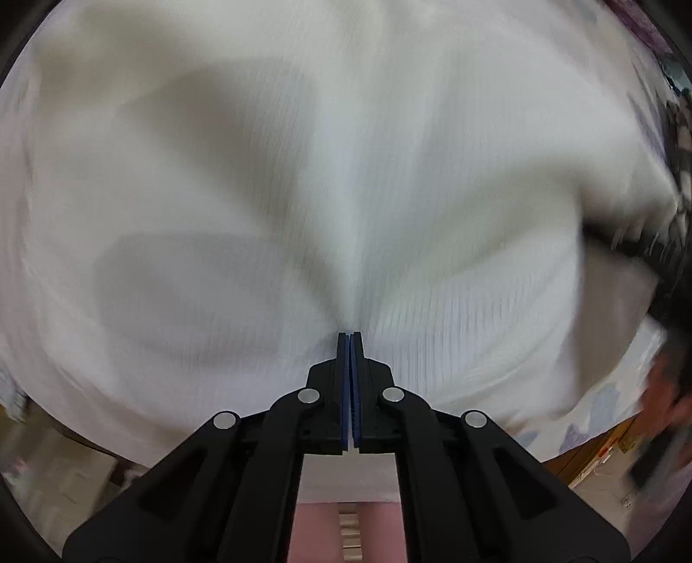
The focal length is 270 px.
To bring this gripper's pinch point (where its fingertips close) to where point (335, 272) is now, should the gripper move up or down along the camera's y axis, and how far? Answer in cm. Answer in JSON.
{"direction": "up", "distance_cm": 3.8}

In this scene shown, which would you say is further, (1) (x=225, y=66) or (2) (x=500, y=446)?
(1) (x=225, y=66)

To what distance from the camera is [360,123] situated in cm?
9.9

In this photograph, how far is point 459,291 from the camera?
0.403 feet

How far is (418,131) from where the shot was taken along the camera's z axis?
3.97 inches

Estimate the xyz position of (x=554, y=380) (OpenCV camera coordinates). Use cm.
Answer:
(16.9, 8.1, 15.5)

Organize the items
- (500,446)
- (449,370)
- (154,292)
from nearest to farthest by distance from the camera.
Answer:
(500,446) → (154,292) → (449,370)

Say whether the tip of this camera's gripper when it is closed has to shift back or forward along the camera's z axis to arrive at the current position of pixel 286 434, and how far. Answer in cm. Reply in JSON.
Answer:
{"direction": "back", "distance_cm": 6.9}

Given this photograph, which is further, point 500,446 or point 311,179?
point 311,179

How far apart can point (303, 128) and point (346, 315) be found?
8.4 cm

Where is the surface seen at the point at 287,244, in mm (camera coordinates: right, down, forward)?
(-24, -15, 109)

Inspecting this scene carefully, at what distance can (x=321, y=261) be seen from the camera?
11.3 cm

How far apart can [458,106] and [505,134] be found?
30mm

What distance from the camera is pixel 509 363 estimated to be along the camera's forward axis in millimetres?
141

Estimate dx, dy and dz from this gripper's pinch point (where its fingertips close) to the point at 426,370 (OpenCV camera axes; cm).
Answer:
(4.3, 1.3, 0.2)

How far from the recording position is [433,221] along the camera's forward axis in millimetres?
113

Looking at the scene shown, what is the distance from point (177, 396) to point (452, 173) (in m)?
0.191

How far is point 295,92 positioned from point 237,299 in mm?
96

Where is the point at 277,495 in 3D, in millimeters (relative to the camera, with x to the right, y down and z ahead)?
(-15, 47, 42)

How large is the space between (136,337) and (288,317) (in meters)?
0.093

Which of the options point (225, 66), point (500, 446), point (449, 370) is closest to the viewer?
point (500, 446)

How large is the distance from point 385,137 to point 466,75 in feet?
0.196

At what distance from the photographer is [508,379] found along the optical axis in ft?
0.475

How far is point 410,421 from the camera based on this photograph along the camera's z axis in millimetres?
66

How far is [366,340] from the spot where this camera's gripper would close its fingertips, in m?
0.014

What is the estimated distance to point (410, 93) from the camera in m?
0.095
